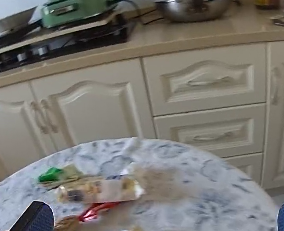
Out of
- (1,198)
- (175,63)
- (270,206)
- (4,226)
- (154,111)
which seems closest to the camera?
(270,206)

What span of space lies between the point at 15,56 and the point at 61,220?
0.871m

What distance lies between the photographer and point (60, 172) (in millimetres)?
390

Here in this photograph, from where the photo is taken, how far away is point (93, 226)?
0.354m

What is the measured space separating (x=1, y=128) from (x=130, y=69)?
57.8 cm

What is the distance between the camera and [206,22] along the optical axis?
0.902 metres

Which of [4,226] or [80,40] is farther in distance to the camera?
[80,40]

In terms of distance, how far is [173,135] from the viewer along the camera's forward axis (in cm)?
93.4

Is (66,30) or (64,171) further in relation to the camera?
(66,30)

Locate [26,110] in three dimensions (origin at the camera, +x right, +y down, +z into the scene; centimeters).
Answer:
(-42.1, -2.0, 92.5)

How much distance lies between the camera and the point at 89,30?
1.052 metres

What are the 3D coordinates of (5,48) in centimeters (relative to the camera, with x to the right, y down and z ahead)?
(-51.7, -25.3, 91.3)

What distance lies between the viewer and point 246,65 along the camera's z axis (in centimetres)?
78.3

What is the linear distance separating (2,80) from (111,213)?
72.1 centimetres

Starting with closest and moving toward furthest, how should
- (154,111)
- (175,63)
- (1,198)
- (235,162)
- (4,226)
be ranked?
(4,226) → (1,198) → (175,63) → (154,111) → (235,162)

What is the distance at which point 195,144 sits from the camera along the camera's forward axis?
950mm

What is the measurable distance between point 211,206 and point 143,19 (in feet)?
3.115

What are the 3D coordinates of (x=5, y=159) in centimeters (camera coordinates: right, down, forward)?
(-59.5, 18.4, 106.4)

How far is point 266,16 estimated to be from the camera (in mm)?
877

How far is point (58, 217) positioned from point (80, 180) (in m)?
0.071

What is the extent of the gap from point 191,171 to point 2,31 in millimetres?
965

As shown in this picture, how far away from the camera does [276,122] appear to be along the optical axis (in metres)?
0.877

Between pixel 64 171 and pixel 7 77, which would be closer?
pixel 64 171
